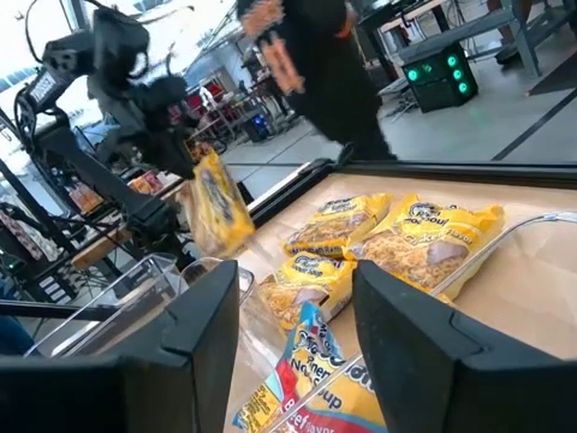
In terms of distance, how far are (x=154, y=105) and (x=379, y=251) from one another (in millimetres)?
351

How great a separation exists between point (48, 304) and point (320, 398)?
24.01 inches

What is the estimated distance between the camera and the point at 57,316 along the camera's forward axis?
26.50 inches

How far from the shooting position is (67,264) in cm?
208.2

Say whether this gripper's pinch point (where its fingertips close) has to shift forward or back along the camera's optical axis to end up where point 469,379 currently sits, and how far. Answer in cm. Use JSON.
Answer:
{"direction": "back", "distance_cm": 5.0}

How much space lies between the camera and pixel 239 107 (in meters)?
5.15

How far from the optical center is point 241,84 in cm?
509.2

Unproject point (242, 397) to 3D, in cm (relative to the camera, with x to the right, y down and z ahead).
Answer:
(-4.6, 17.9, 38.3)

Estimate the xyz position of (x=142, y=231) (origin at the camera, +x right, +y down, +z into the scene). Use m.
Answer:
(-0.266, 0.027, 0.696)

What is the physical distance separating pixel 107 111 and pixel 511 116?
279.1 cm

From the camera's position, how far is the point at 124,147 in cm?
49.8

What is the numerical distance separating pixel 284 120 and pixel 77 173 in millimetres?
4739

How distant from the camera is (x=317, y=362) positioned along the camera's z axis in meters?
0.28

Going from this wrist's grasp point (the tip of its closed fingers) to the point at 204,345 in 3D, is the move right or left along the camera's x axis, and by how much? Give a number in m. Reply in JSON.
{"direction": "left", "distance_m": 0.018}

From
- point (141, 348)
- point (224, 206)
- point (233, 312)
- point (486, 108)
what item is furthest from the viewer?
point (486, 108)

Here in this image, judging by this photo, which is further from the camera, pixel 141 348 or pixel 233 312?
pixel 233 312

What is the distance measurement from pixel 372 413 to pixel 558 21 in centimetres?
395.2

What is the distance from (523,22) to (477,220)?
3427mm

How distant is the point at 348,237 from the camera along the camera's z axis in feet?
1.57

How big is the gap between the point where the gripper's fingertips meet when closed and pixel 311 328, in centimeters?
22.2

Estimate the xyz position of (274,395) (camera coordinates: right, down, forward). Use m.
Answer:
(-0.011, 0.137, 0.299)

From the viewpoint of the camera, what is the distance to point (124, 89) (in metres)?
0.52

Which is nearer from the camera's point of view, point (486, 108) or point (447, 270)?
point (447, 270)

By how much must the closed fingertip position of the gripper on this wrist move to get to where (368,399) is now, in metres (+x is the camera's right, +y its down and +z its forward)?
(0.044, 0.093, 0.131)

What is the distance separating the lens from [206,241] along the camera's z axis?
540 mm

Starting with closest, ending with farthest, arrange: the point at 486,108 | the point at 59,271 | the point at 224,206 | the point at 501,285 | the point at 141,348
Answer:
the point at 141,348, the point at 501,285, the point at 224,206, the point at 59,271, the point at 486,108

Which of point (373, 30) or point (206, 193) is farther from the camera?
point (373, 30)
